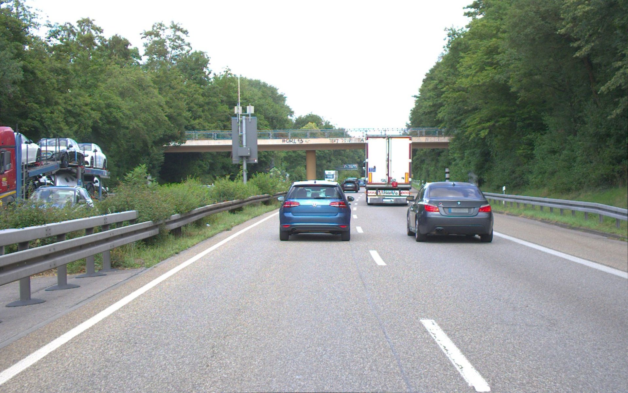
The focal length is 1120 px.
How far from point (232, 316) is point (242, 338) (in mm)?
1797

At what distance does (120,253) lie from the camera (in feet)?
58.2

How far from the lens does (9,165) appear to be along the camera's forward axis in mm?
41122

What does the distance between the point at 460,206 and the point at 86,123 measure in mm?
52835

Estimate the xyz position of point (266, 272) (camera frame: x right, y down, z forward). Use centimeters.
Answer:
(-77, 134, 1905)

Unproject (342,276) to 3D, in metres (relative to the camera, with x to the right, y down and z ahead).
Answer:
(0.49, 1.36, 18.21)

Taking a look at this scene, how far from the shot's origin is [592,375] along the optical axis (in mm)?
9019

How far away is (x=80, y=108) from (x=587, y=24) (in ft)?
118

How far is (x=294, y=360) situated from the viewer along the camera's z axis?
383 inches

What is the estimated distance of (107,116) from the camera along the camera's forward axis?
73994 millimetres

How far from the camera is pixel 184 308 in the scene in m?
13.6

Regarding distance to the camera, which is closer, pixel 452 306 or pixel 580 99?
pixel 452 306

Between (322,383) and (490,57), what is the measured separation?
5967cm

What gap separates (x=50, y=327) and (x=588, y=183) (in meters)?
44.3

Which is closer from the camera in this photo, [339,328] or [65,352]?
[65,352]

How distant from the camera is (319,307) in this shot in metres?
13.9

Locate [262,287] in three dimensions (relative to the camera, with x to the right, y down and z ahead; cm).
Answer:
(-73, 138, 1645)

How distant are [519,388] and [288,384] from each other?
1.75 metres

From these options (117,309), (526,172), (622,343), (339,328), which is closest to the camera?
(622,343)

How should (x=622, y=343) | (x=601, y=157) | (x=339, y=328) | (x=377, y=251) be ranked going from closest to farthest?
(x=622, y=343) → (x=339, y=328) → (x=377, y=251) → (x=601, y=157)

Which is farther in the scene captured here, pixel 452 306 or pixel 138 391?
pixel 452 306

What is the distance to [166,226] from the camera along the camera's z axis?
2269 cm

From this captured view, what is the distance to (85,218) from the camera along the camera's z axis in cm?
1996
